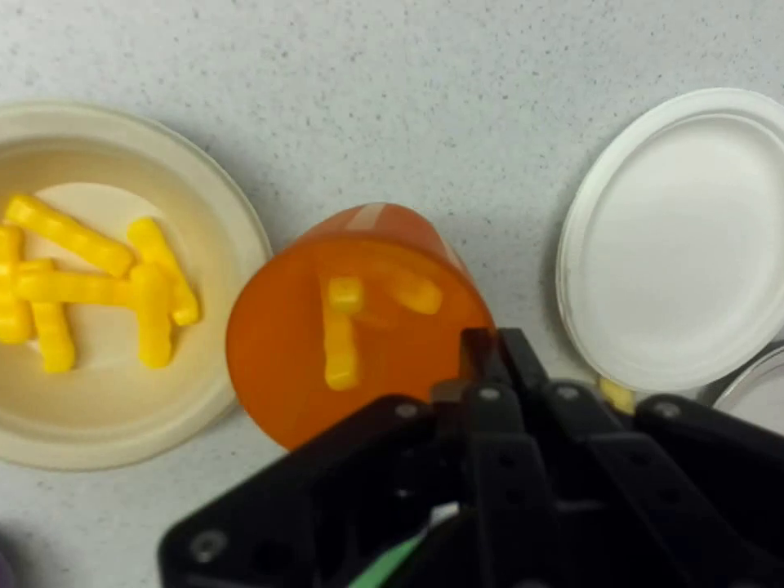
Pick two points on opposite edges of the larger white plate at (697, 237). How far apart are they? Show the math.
Real span ≈ 18.3 cm
Opposite edges: (619, 385), (763, 96)
Apparent span = √((763 - 619)² + (385 - 96)²) = 323 px
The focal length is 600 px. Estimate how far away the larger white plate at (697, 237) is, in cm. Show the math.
Distance = focal length × real span / apparent span = 600 × 18.3 / 323 = 34.0 cm
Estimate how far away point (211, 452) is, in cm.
32.4
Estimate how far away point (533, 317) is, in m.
0.355
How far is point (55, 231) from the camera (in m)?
0.259
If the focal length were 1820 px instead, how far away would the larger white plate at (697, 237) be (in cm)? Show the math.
Distance = focal length × real span / apparent span = 1820 × 18.3 / 323 = 103.1 cm
